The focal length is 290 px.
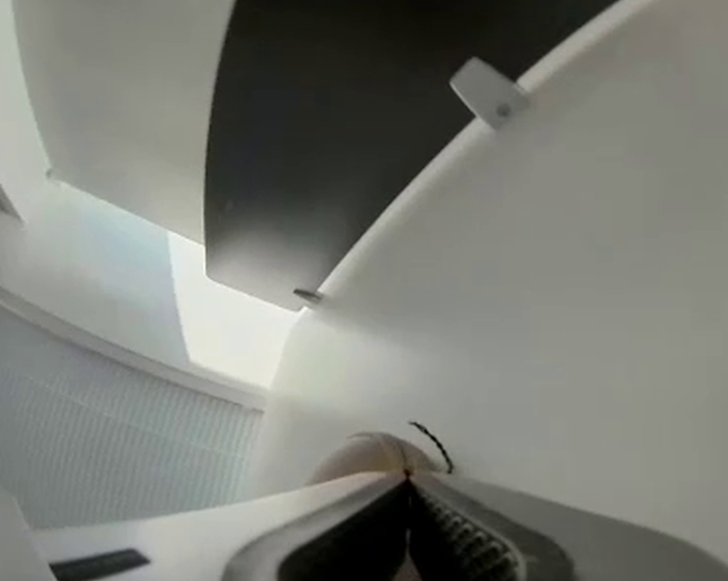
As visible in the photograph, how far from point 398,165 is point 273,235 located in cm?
25.2

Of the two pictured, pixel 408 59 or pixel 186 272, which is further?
pixel 186 272

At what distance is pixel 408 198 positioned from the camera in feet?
1.200

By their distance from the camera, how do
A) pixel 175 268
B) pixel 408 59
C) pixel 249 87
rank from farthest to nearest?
pixel 175 268 > pixel 249 87 > pixel 408 59

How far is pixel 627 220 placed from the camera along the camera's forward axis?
3.77 inches

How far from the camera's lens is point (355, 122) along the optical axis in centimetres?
28.5

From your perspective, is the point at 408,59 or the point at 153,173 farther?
the point at 153,173

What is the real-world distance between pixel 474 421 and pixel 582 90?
22.7 centimetres

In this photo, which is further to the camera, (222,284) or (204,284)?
(204,284)

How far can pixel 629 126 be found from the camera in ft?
0.355

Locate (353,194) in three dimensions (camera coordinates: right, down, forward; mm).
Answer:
(-15, -121, 371)

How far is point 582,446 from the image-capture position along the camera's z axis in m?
0.076

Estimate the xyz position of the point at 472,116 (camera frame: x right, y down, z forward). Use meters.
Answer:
(0.096, -0.166, 0.247)

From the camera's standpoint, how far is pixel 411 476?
3.80 inches

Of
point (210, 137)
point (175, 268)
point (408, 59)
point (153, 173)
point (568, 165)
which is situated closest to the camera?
point (568, 165)

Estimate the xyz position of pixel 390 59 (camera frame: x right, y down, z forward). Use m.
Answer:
(0.016, -0.200, 0.224)

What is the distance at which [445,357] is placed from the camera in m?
0.174

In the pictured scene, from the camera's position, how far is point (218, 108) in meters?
0.300

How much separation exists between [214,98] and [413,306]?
310 millimetres

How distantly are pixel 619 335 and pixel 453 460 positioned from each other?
99 millimetres

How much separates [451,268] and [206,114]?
0.565 meters

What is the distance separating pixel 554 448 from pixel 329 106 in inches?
12.85

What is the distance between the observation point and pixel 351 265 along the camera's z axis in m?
0.493
